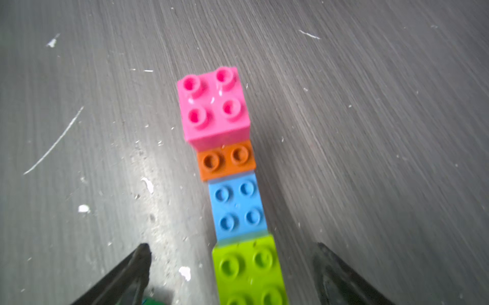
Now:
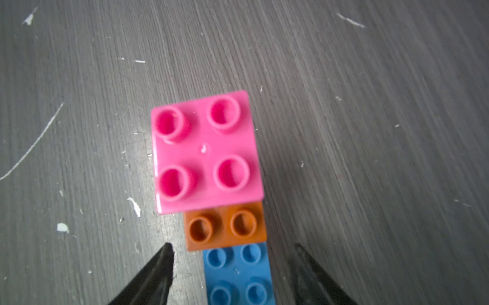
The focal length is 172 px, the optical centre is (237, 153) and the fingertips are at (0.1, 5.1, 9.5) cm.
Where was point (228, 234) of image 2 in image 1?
[229, 164]
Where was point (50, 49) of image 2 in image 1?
[71, 65]
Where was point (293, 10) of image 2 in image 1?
[266, 29]
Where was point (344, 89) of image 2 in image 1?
[309, 82]
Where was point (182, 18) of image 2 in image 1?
[182, 37]
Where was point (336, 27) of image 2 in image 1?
[299, 40]
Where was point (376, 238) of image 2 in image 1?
[343, 190]
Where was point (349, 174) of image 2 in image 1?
[318, 144]
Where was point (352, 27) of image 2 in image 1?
[311, 39]
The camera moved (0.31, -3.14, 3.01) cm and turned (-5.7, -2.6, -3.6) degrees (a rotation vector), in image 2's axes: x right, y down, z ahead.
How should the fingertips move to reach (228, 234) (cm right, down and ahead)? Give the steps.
In image 1: (229, 164)
Lens distortion: small
With the camera's turn undone = (229, 164) rotated by (5.7, 2.6, 3.6) degrees = (237, 147)
Shift in y = 147 - 234 = -87 px
Pixels from centre = 147 - 153 = -6 px
Depth = (focal length × move down - pixels from centre × move ahead) / shift = (172 × (-3.14) - (-6) × 3.01) / (-87) = (-540.08 - (-18.06)) / (-87) = -522.02 / (-87) = 6.0 cm
Right of the camera ≈ -0.3 cm
Down from the camera ≈ 2.6 cm
From the fingertips = (right, down, depth) - fingertips = (-0.3, 2.6, 6.0) - (0.1, 5.1, 9.5) = (-0.4, -2.5, -3.5) cm
Between the fingers? no
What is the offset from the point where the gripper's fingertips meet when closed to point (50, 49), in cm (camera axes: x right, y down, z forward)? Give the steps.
In image 1: (71, 65)
Lens distortion: small
With the camera's turn undone = (71, 65) rotated by (5.7, 2.6, 3.6) degrees = (83, 36)
Shift in x = 83 - 50 = 33 px
Pixels from centre = 83 - 237 = -154 px
Depth = (focal length × move right - pixels from centre × move ahead) / shift = (172 × 0.31 - (-154) × 3.01) / 33 = (53.32 - (-463.54)) / 33 = 516.86 / 33 = 15.7 cm
Right of the camera ≈ -17.2 cm
Down from the camera ≈ -9.0 cm
From the fingertips = (right, down, depth) - fingertips = (-17.2, -9.0, 15.7) - (0.1, 5.1, 9.5) = (-17.3, -14.1, 6.2) cm
Between the fingers? no
